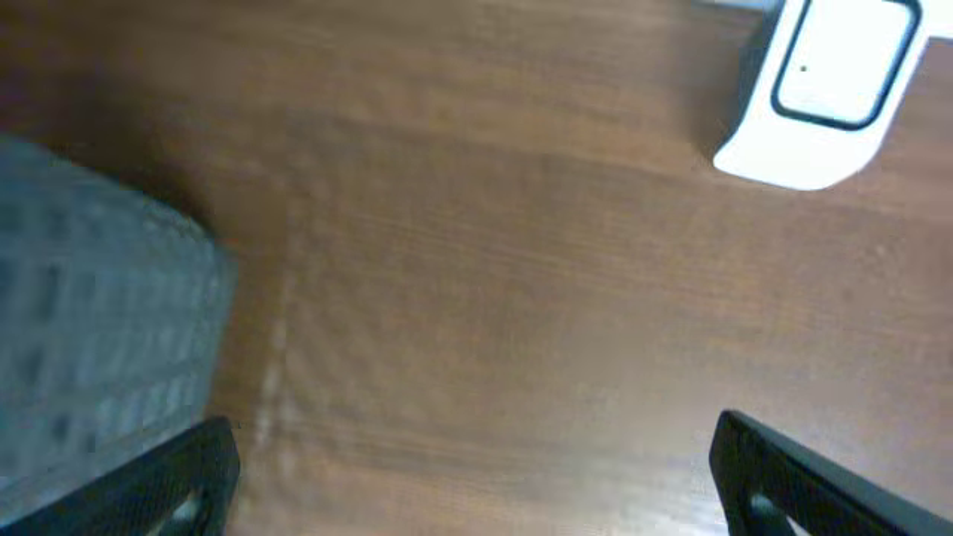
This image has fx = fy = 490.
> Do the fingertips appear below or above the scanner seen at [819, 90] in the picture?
below
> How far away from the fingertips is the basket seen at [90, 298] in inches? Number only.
9.8
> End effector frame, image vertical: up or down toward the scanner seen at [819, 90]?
up
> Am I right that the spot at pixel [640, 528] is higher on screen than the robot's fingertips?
no
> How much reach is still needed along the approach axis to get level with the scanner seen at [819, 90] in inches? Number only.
10.5
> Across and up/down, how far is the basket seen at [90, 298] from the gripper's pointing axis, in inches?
left 7.8; down 1.9
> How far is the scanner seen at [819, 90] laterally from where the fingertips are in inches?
right 8.9
